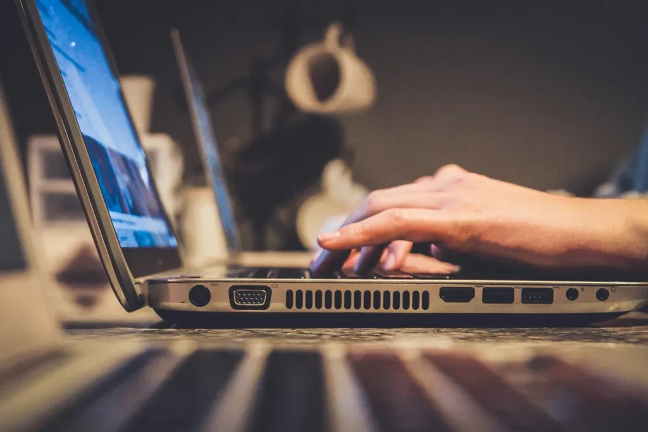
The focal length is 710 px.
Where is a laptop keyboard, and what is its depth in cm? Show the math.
Position in the image: (330, 274)
Edge pixels: (230, 272), (449, 276)
Span in the image = √((449 - 230)² + (276 - 272)²) = 219 px
True span ≈ 10.8 cm
Depth = focal length · true span / span in the image = 710 · 10.8 / 219 = 35.0 cm
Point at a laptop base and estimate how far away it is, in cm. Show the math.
Position in the image: (378, 319)
Edge pixels: (157, 312), (621, 315)
Span in the image = √((621 - 157)² + (315 - 312)²) = 464 px
True span ≈ 19.9 cm
Depth = focal length · true span / span in the image = 710 · 19.9 / 464 = 30.5 cm
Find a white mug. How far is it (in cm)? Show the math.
Position in the image: (330, 76)
Edge pixels: (288, 65), (375, 89)
Span in the image = √((375 - 288)² + (89 - 65)²) = 90 px
True span ≈ 9.2 cm
Depth = focal length · true span / span in the image = 710 · 9.2 / 90 = 72.6 cm
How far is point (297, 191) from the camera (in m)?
0.88
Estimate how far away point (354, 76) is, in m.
0.72
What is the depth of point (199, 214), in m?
0.72
